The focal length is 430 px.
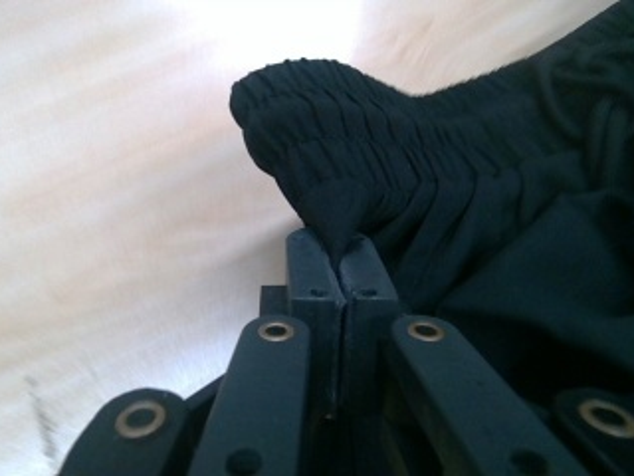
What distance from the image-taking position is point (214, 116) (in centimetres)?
21.5

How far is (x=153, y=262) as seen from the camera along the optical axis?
17.3 cm

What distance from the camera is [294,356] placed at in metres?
0.07

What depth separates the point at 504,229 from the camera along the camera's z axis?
0.17 m

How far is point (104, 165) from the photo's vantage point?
0.20 metres

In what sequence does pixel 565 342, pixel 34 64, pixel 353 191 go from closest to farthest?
pixel 353 191 < pixel 565 342 < pixel 34 64

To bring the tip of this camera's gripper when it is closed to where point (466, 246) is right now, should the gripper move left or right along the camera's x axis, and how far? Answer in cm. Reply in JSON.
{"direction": "right", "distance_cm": 5.4}

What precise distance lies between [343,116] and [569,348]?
107mm

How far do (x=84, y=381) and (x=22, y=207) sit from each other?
0.09m

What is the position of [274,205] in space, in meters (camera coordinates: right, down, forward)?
(-0.019, -0.015, 0.192)

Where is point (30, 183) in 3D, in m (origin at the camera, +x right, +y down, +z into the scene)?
(-0.132, -0.025, 0.186)

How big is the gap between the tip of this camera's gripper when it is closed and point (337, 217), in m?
0.01

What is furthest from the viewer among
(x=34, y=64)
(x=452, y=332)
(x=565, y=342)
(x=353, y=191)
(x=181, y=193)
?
(x=34, y=64)

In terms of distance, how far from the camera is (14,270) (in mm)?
166

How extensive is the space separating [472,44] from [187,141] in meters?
0.18

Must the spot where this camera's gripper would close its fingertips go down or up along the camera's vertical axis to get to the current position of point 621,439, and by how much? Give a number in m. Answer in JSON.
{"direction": "down", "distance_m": 0.017}

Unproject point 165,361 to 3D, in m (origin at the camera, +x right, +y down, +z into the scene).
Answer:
(-0.056, 0.046, 0.155)

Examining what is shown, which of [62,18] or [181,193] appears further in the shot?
[62,18]

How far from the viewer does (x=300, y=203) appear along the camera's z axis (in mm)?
126

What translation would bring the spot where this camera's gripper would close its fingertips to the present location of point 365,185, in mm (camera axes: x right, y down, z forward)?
(15, -24, 21)

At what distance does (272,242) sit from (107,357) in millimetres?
78

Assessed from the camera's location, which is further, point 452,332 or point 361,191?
point 361,191

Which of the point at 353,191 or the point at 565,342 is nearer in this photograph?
the point at 353,191

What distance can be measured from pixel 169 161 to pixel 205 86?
0.174ft

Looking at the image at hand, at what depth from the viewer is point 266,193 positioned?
195 mm

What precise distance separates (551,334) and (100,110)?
22.1 centimetres

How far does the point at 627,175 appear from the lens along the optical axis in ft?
0.63
